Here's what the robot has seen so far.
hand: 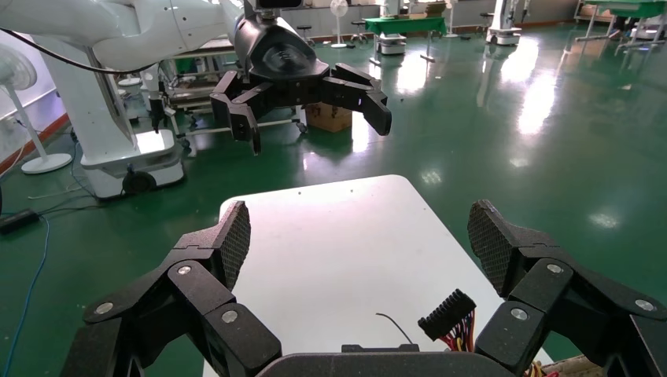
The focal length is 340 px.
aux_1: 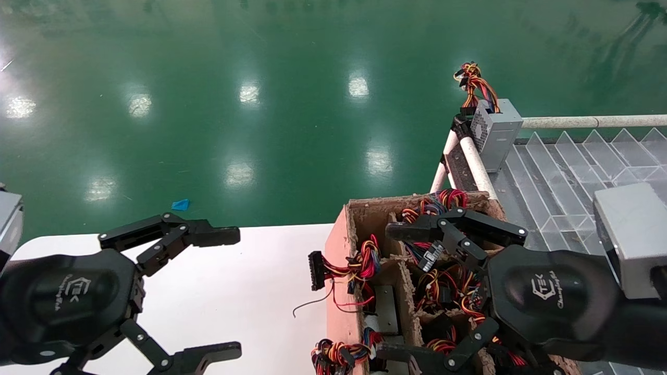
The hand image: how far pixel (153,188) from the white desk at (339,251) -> 1.97 m.
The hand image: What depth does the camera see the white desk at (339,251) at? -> 0.82 m.
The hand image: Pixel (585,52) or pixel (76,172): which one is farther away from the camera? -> Pixel (585,52).
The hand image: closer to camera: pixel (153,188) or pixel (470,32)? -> Pixel (153,188).
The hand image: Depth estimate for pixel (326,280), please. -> 0.74 m.
